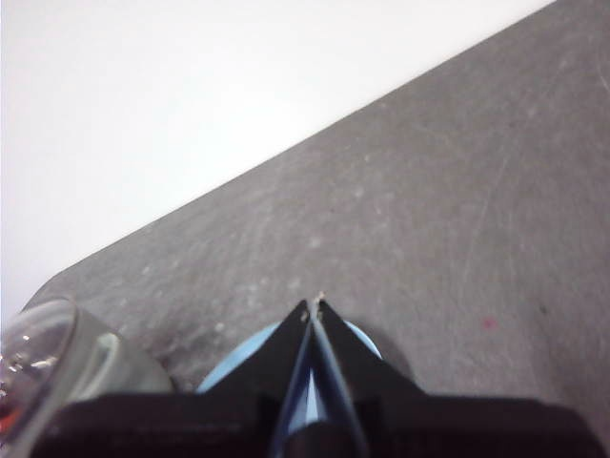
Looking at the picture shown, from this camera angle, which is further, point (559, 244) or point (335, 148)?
point (335, 148)

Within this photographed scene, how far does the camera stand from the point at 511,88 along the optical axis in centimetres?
52.3

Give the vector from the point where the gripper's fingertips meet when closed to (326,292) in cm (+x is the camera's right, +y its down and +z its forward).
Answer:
(1.4, 3.9, 29.4)

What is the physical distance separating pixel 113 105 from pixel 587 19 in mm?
742

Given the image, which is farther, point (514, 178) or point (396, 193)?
point (396, 193)

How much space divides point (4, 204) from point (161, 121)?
420mm

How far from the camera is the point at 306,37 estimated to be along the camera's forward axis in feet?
2.255

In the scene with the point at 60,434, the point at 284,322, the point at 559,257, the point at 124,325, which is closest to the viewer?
the point at 60,434

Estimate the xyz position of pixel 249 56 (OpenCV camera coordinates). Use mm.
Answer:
(-104, -281, 709)

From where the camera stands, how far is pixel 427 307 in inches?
13.59

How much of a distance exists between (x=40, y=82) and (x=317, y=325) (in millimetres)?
846

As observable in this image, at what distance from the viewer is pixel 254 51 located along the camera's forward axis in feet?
2.308

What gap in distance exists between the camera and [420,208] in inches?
17.51

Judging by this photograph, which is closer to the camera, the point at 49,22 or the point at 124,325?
the point at 124,325

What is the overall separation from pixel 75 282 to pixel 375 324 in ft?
2.477

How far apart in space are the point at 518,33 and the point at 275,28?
1.188ft

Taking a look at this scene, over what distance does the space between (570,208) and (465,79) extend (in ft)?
1.089

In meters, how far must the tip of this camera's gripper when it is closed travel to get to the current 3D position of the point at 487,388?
0.192

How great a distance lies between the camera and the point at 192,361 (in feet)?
1.526

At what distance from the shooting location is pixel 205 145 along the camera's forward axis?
31.93 inches

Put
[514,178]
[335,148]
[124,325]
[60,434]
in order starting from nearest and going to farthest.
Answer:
[60,434], [514,178], [124,325], [335,148]

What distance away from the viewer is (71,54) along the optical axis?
0.722 metres

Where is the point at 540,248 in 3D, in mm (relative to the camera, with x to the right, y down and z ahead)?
(173, 16, 327)

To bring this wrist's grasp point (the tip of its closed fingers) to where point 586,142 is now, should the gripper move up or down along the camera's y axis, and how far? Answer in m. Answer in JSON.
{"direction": "up", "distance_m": 0.101}

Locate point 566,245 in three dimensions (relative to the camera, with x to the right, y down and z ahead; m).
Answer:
(0.186, 0.013, 0.316)

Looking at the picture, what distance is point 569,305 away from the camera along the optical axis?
28.3 cm

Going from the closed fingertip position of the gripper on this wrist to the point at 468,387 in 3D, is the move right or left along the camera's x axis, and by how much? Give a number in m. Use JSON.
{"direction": "right", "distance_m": 0.101}
